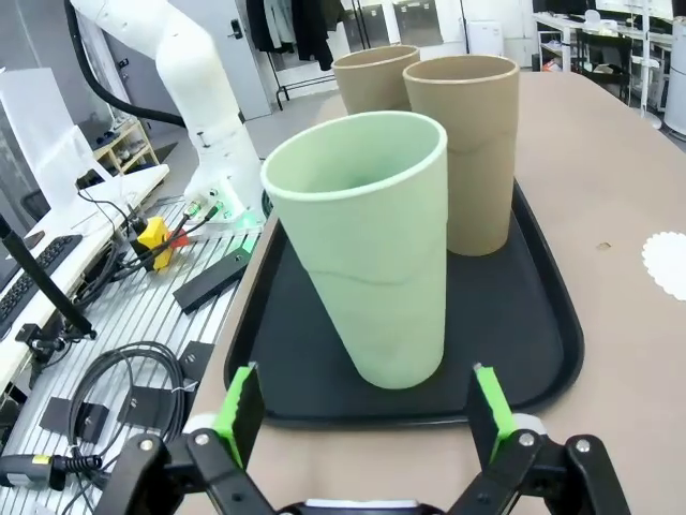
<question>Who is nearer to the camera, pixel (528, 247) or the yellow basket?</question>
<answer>yellow basket not visible</answer>
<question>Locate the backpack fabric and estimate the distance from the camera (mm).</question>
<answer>can't see any backpack fabric</answer>
